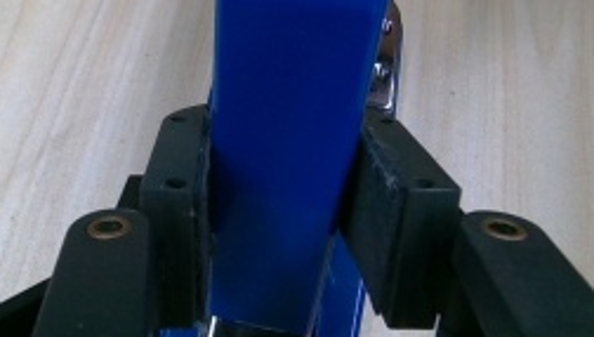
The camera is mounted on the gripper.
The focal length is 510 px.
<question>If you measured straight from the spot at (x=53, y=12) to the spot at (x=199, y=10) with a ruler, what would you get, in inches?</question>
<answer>about 2.1 inches</answer>
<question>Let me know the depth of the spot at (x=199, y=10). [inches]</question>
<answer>about 7.1 inches</answer>
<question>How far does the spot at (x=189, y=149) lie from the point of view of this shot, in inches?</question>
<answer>about 3.3 inches</answer>
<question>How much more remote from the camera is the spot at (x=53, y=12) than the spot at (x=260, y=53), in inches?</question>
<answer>about 3.9 inches</answer>
